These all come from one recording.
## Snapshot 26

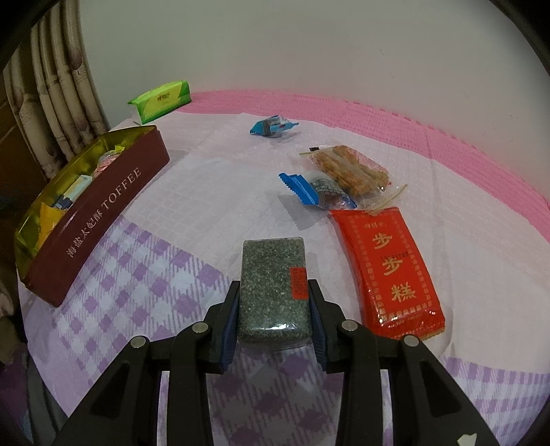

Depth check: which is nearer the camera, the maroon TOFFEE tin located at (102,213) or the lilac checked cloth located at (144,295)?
lilac checked cloth
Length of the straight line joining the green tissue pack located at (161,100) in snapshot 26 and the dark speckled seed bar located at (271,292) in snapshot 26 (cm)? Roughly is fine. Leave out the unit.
47
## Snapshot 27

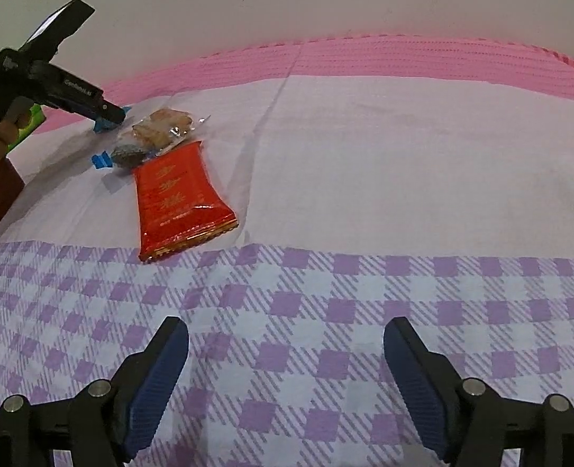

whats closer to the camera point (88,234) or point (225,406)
point (225,406)
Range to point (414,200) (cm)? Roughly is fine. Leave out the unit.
18
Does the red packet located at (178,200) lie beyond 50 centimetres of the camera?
nope
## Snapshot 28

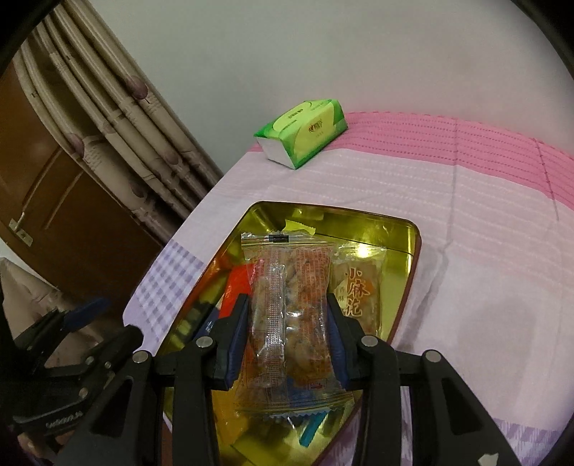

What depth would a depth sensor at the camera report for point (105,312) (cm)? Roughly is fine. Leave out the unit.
16
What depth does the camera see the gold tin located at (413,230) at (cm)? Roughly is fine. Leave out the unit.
14
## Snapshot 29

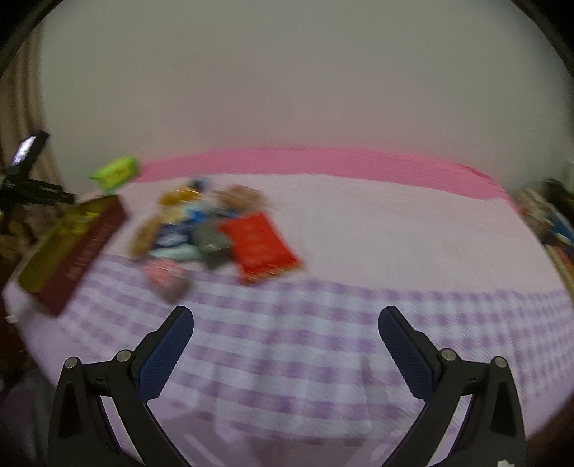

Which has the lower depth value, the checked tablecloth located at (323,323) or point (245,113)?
checked tablecloth located at (323,323)
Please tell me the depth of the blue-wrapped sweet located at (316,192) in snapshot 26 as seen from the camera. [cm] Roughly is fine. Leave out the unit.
14
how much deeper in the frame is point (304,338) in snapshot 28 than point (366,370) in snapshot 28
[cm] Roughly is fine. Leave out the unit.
3
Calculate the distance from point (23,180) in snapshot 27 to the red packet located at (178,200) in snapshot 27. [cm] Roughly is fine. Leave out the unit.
30
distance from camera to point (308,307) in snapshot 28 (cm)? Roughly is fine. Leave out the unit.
11
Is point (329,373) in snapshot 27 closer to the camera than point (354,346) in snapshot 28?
nope
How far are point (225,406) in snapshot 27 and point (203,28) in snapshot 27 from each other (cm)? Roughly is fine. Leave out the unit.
51
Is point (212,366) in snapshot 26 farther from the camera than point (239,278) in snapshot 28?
nope
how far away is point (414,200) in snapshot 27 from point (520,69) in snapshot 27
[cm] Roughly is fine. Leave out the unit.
32
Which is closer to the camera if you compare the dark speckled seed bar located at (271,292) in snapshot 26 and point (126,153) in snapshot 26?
dark speckled seed bar located at (271,292) in snapshot 26
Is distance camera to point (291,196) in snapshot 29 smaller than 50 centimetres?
yep
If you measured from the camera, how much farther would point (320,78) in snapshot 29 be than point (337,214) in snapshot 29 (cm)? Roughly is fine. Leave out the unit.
9
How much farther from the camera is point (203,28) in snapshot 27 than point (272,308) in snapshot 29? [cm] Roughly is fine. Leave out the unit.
24
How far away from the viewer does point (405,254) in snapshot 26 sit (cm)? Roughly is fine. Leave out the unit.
12
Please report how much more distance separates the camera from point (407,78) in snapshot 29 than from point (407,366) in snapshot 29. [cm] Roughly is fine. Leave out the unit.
26
